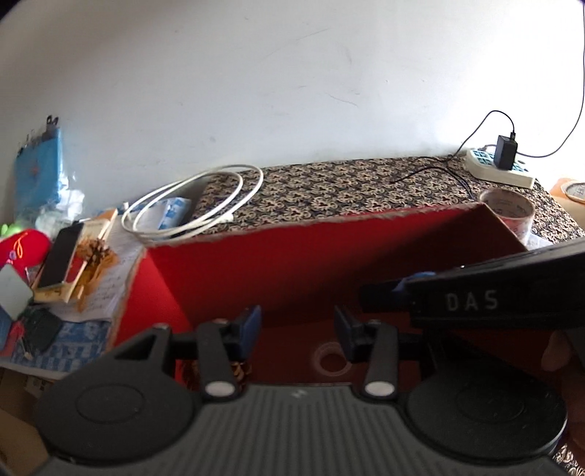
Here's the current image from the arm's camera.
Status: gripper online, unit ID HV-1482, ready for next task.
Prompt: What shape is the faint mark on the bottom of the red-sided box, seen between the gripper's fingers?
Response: A ring

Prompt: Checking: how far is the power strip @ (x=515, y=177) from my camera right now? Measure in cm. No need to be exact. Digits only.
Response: 43

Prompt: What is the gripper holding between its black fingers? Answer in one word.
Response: Nothing

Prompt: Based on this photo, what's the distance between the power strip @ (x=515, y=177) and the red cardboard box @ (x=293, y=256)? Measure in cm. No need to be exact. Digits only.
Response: 53

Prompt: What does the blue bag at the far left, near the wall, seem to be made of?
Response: It seems to be made of thin plastic.

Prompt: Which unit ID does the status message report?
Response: The unit ID is HV-1482.

